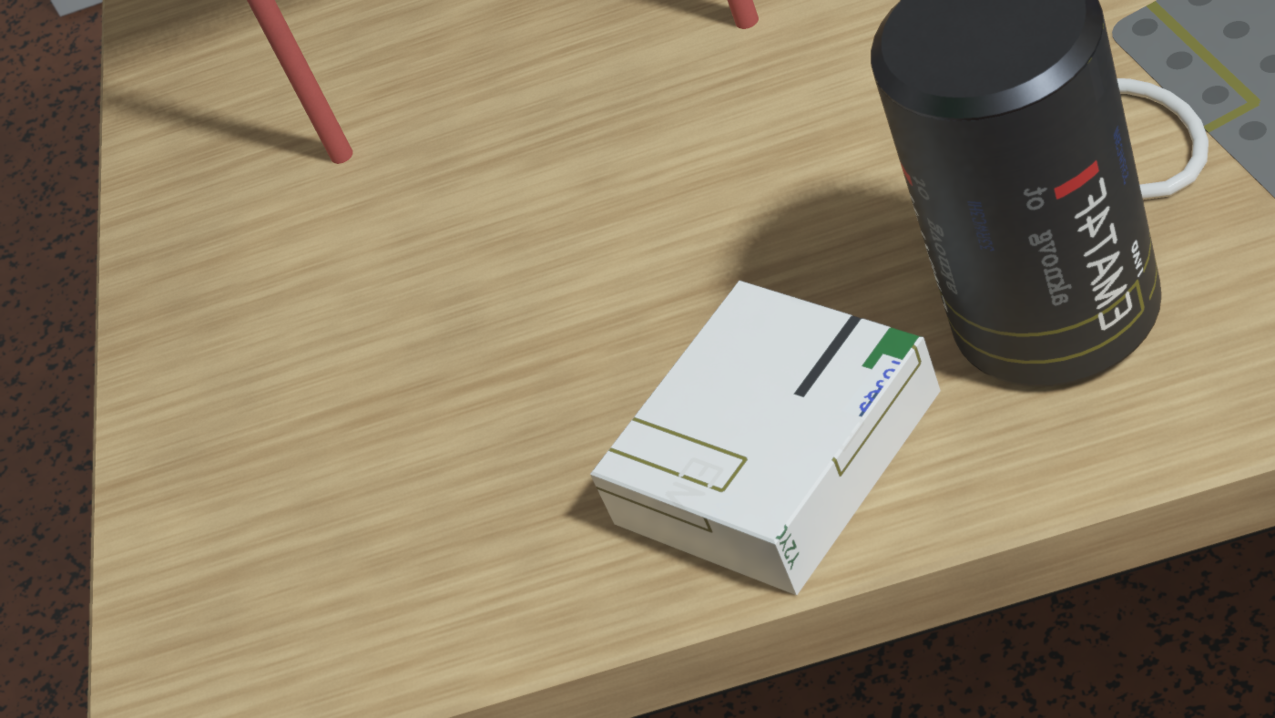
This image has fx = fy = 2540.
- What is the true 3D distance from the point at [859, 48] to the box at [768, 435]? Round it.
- About 0.20 meters
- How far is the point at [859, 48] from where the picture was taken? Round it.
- About 0.91 meters
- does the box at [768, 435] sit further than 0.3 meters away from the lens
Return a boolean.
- True
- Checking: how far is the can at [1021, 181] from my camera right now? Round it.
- About 0.71 meters
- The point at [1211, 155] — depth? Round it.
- About 0.82 meters
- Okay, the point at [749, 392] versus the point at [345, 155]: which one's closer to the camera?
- The point at [749, 392]
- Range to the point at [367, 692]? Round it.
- About 0.78 meters
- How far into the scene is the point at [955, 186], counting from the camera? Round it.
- About 0.72 meters
